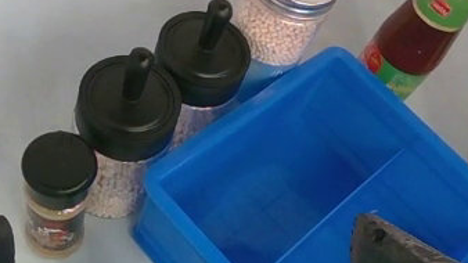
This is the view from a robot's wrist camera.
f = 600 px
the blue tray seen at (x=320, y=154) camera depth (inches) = 19.3
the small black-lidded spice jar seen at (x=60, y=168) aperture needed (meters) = 0.033
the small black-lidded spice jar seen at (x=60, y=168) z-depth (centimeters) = 32.4
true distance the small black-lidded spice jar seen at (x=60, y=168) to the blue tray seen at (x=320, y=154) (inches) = 9.6
